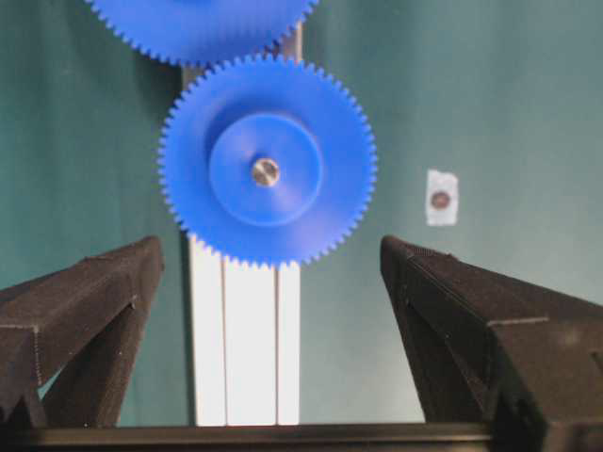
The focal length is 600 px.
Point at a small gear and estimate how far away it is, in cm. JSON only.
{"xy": [267, 153], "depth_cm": 26.4}
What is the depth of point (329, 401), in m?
0.382
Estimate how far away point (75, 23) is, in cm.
32.5
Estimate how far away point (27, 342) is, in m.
0.096
